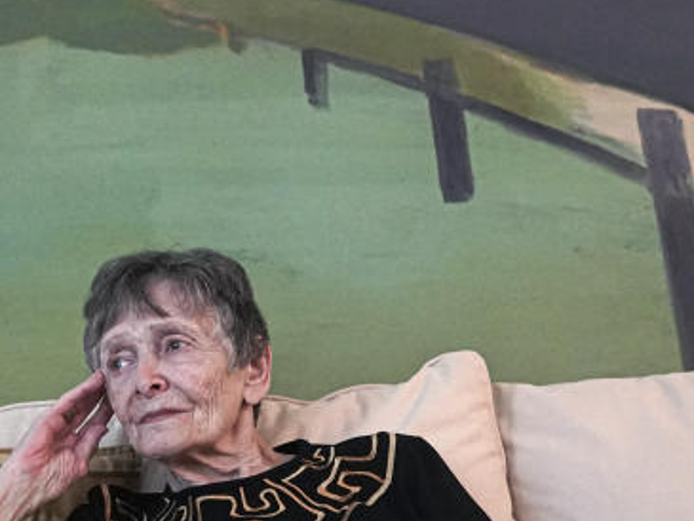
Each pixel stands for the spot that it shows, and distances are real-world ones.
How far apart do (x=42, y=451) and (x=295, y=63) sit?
96cm

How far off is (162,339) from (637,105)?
1112 mm

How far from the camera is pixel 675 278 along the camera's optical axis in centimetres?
241

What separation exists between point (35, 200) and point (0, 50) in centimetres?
27

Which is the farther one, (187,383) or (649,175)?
(649,175)

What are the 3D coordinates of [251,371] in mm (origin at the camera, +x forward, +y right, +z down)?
(1791, -119, 138)

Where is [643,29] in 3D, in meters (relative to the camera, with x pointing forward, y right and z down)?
(2.55, 0.50, -0.40)

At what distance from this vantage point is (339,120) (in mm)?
2385

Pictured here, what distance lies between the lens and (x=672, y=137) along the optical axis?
2.49 meters

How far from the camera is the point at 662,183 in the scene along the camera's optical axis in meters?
2.46

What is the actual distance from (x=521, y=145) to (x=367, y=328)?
0.42 m

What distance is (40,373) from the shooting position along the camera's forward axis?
7.01ft

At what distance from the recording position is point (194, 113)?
7.68 feet

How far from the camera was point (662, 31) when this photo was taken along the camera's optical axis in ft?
8.39

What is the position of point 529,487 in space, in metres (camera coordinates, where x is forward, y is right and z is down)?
(1.90, 0.23, 0.29)

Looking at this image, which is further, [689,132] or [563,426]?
[689,132]

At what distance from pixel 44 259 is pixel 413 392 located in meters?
0.66

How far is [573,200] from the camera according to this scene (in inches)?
95.2

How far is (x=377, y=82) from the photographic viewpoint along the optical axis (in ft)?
7.93

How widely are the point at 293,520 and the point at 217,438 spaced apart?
0.18 m

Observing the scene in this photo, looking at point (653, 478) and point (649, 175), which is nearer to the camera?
point (653, 478)
